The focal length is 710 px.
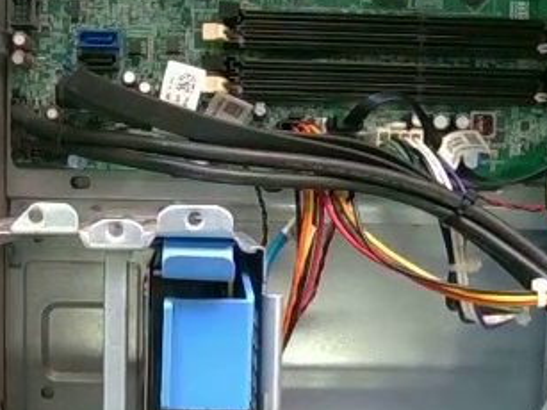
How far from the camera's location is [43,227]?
0.15 m

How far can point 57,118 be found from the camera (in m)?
0.28

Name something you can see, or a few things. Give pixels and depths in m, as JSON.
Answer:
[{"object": "disk", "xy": [205, 350], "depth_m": 0.160}]

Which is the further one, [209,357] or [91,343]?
[91,343]

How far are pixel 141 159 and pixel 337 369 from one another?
5.93 inches

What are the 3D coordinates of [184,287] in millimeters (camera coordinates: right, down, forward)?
(-21, 19, 162)

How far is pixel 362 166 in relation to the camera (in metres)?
0.24

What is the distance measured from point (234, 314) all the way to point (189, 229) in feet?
0.07

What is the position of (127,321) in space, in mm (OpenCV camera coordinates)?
(-35, 28, 163)

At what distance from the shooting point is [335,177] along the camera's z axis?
0.793 ft

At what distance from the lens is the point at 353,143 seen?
250 millimetres

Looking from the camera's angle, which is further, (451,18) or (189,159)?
(451,18)

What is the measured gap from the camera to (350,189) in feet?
0.80

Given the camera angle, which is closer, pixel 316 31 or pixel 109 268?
pixel 109 268

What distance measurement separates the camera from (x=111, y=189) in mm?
303

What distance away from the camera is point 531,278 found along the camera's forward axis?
0.24 meters

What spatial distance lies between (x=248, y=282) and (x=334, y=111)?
146 mm

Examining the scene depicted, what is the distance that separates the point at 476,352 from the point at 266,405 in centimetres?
18.9
